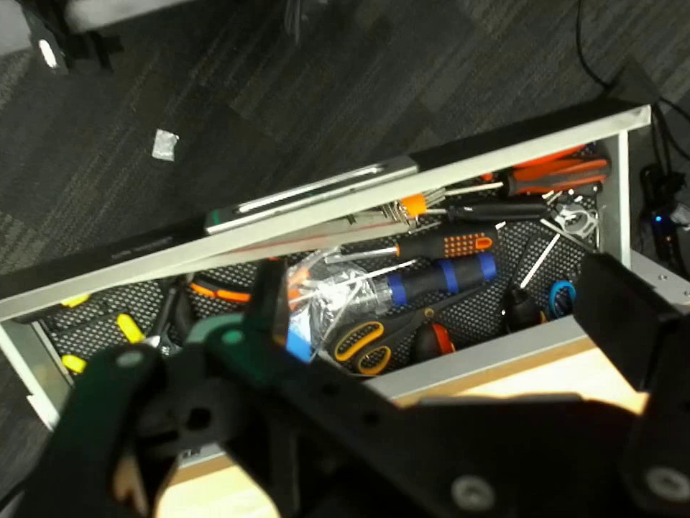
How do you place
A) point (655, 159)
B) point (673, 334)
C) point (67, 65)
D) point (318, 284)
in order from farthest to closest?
point (655, 159) → point (318, 284) → point (67, 65) → point (673, 334)

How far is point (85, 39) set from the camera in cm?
50.0

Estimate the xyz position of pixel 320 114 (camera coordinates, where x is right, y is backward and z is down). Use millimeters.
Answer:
(-63, -1362, -373)

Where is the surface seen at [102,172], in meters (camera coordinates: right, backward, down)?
(-0.598, -1.322, -0.214)

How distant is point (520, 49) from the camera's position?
1.397 meters

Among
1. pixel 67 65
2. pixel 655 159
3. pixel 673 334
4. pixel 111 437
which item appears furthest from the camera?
pixel 655 159

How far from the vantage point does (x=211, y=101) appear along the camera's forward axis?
1307mm

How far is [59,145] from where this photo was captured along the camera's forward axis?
1.287 meters

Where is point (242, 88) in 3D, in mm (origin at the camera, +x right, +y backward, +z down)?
(-251, -1308, -420)

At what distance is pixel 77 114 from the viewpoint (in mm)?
1269

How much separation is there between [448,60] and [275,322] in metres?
1.383

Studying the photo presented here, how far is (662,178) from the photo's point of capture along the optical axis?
1726 millimetres

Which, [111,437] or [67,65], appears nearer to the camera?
[111,437]

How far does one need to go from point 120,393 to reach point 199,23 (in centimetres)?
131.5

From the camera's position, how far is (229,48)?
127.1 centimetres

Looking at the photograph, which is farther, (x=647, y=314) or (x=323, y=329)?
(x=323, y=329)

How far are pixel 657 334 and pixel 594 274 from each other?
3.0 cm

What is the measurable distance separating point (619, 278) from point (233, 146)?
1.299m

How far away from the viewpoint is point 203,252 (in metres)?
0.505

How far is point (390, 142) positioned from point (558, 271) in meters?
0.841

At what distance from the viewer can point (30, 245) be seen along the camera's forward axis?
135.3 cm

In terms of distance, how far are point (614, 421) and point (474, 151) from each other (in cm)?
49.2

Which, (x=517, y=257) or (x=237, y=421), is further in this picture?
(x=517, y=257)
